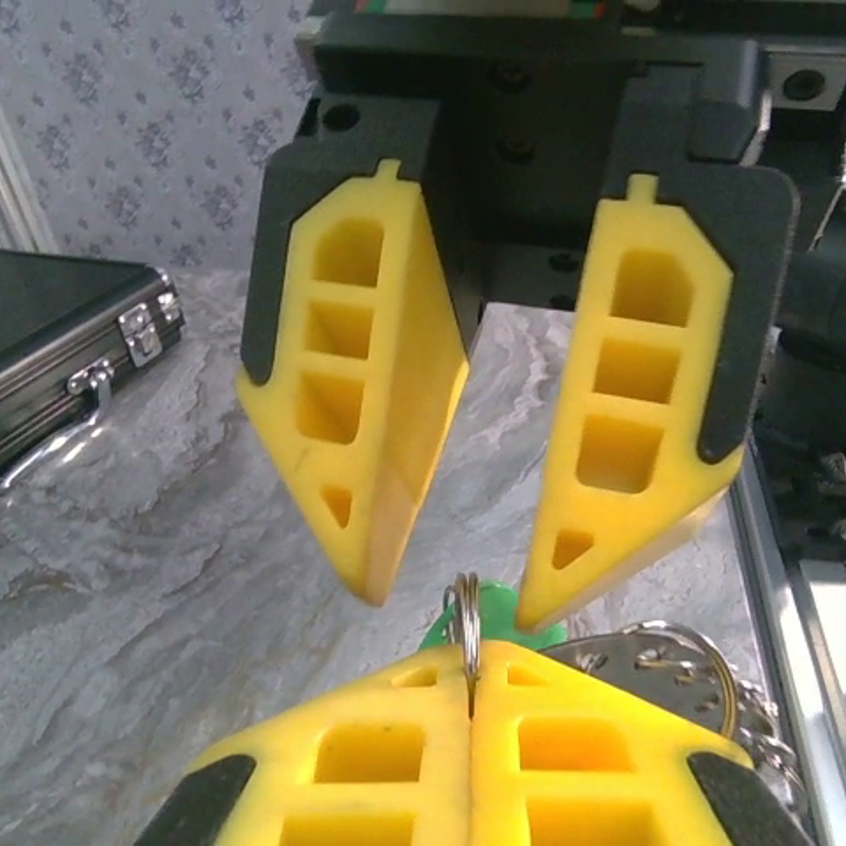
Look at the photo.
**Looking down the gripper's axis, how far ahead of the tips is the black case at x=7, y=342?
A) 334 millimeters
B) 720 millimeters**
A) 334 millimeters

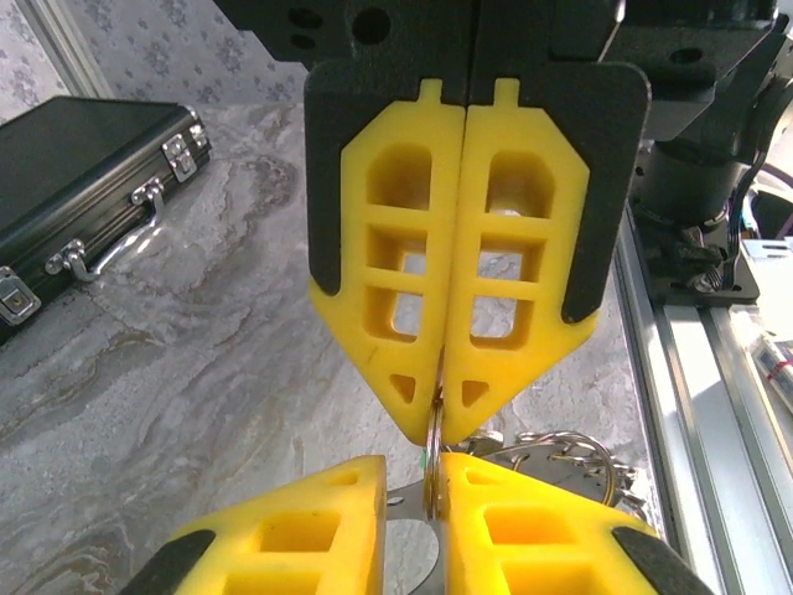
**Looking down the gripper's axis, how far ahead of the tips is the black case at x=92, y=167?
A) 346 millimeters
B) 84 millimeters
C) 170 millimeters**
A) 346 millimeters

